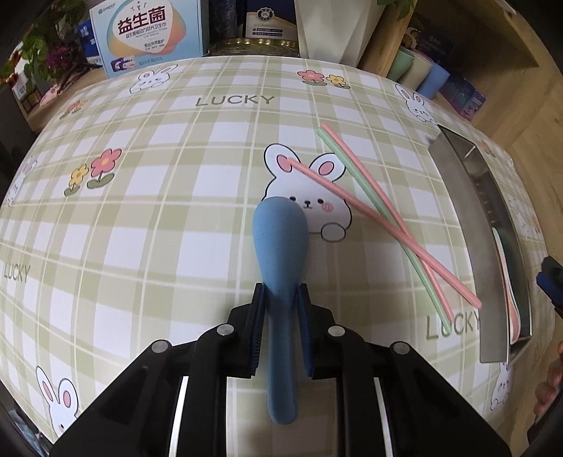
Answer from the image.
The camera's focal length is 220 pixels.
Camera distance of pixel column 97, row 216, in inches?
Around 5.4 inches.
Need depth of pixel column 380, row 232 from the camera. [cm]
Its depth is about 15.9 centimeters.
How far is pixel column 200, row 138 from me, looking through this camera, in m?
The camera is 0.181 meters from pixel column 200, row 138.
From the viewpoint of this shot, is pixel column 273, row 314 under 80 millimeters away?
No.
